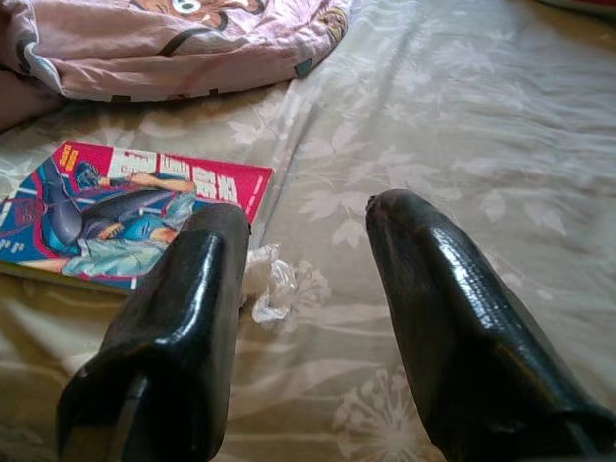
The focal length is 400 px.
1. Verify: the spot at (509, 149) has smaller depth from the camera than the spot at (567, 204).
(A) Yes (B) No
B
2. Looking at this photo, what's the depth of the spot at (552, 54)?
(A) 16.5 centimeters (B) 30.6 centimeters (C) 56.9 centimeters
C
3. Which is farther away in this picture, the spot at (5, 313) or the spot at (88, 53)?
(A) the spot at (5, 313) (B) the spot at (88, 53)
B
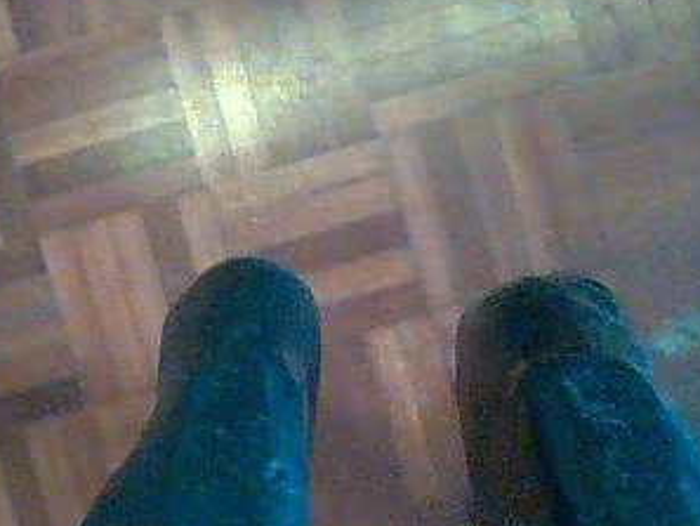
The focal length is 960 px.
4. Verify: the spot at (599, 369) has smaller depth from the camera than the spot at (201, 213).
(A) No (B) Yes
B
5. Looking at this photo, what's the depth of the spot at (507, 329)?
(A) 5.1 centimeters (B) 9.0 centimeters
B
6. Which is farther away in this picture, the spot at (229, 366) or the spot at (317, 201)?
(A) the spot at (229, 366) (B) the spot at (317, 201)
B
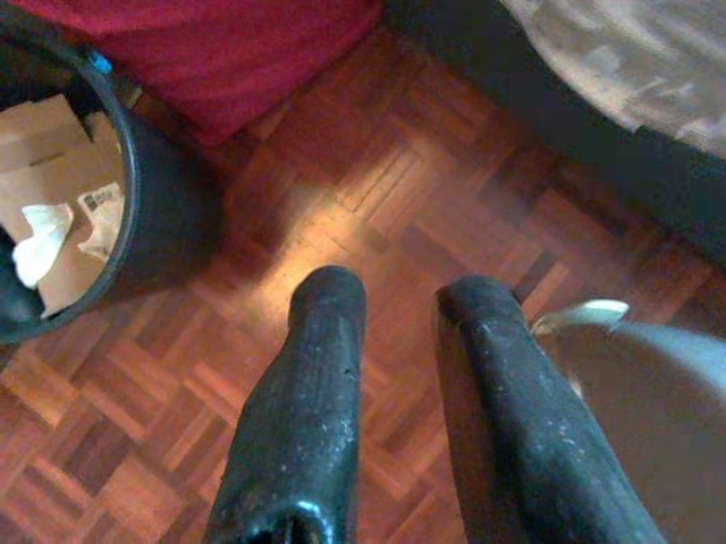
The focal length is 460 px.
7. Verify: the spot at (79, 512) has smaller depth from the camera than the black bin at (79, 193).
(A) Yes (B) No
B
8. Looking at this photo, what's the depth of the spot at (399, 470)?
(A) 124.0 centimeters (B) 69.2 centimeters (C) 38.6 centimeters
B
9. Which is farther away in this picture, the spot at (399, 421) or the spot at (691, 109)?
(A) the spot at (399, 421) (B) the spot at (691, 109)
A
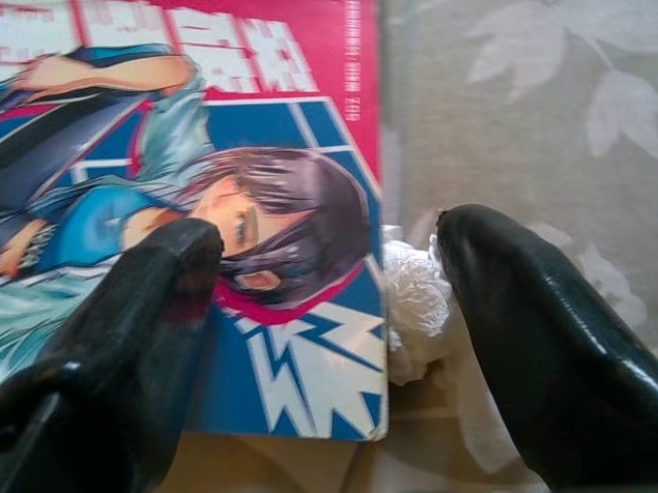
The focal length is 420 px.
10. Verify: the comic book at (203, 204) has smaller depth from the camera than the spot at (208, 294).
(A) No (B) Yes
A
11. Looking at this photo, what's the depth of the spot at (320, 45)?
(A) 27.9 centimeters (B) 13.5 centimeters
B
